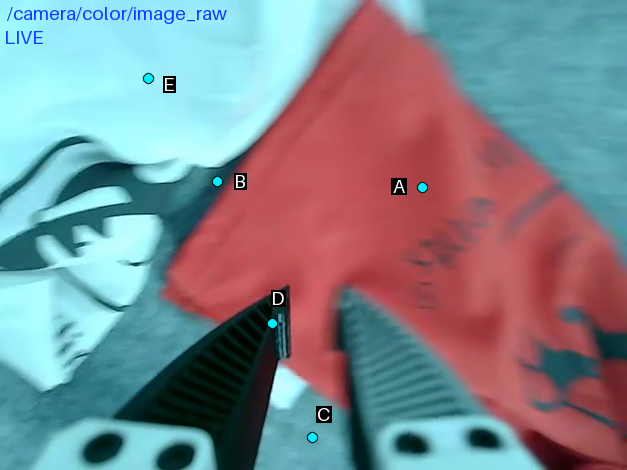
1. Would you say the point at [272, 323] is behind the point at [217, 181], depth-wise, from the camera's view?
No.
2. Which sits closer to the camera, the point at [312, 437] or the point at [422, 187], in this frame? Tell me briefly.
The point at [422, 187] is in front.
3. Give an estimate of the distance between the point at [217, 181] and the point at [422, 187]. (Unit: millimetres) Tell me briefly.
They're about 86 millimetres apart.
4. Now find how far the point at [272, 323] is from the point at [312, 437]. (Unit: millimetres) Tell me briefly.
Around 130 millimetres.
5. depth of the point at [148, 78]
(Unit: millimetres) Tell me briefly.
That's 157 millimetres.
